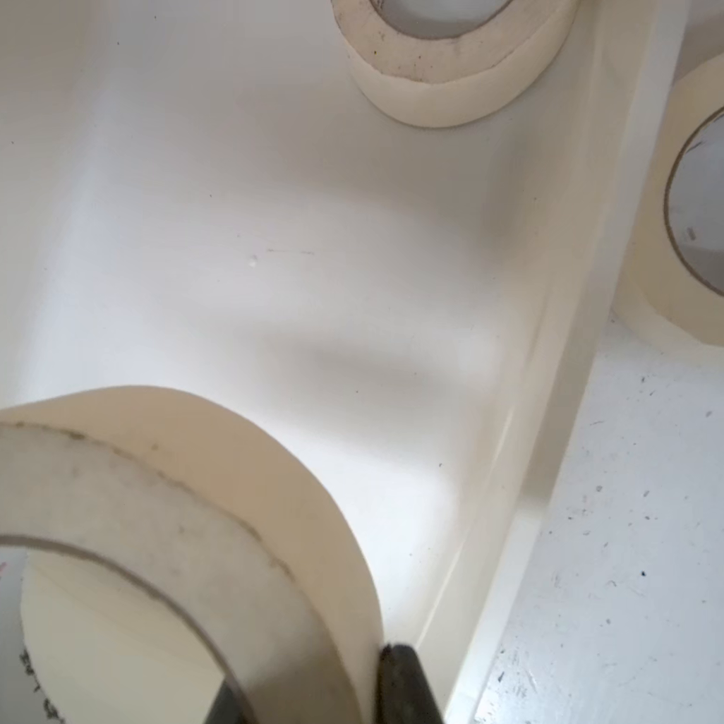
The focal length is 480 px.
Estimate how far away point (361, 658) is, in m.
0.078
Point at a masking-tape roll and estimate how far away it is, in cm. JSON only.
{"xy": [430, 80], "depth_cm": 21.5}
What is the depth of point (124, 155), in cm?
30.0
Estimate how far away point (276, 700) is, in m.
0.072
